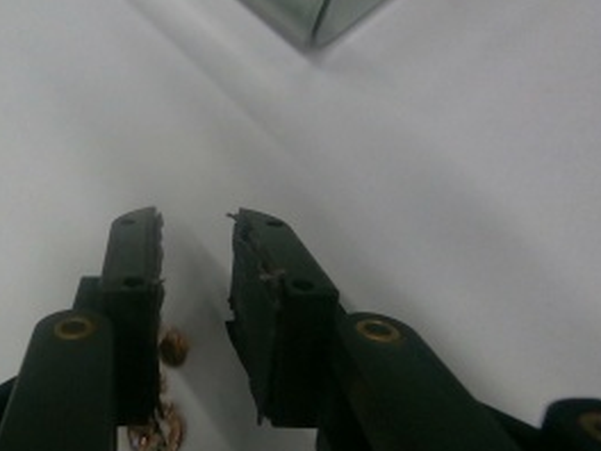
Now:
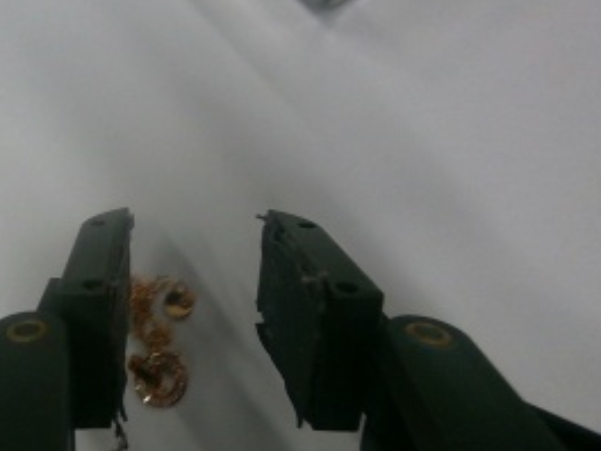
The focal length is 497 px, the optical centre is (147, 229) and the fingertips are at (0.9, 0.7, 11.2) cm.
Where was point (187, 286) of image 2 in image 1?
[181, 333]
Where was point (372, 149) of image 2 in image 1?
[369, 183]
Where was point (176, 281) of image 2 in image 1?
[171, 326]
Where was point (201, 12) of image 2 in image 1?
[190, 58]
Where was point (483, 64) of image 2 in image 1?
[480, 95]
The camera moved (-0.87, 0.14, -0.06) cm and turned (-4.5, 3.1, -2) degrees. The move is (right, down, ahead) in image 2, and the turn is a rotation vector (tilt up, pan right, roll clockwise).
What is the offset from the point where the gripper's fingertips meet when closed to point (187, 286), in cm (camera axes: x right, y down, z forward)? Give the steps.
Match in image 1: (181, 333)
Lens distortion: small
Corrected for the turn = (181, 333) rotated by (4.5, -3.1, 2) degrees = (151, 293)
Shift in x = 151 - 187 = -36 px
Pixels from centre = 151 - 147 = 4 px
Depth = (focal length · move right - pixels from centre · move ahead) / shift = (497 · (-0.87) - 4 · (-0.06)) / (-36) = (-432.39 - (-0.24)) / (-36) = -432.15 / (-36) = 12.0 cm
Right of the camera = (x - centre x) · depth / focal length = (187 - 147) · 12.0 / 497 = 1.0 cm
Down from the camera = (y - centre y) · depth / focal length = (286 - 229) · 12.0 / 497 = 1.4 cm
Offset = (right, down, depth) - fingertips = (1.0, 1.4, 12.0) - (0.9, 0.7, 11.2) = (0.1, 0.7, 0.8) cm
Is that point where the fingertips would close? yes
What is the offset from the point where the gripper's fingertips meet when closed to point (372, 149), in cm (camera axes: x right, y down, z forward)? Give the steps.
Match in image 1: (369, 183)
Lens distortion: small
Corrected for the turn = (369, 183) rotated by (4.5, -3.1, 2) degrees = (342, 152)
Shift in x = 342 - 372 = -30 px
Pixels from centre = 342 - 147 = 195 px
Depth = (focal length · move right - pixels from centre · move ahead) / shift = (497 · (-0.87) - 195 · (-0.06)) / (-30) = (-432.39 - (-11.7)) / (-30) = -420.69 / (-30) = 14.0 cm
Right of the camera = (x - centre x) · depth / focal length = (372 - 147) · 14.0 / 497 = 6.3 cm
Down from the camera = (y - centre y) · depth / focal length = (149 - 229) · 14.0 / 497 = -2.3 cm
Offset = (right, down, depth) - fingertips = (6.3, -2.3, 14.0) - (0.9, 0.7, 11.2) = (5.4, -3.0, 2.8) cm
Is that point where the fingertips would close? no
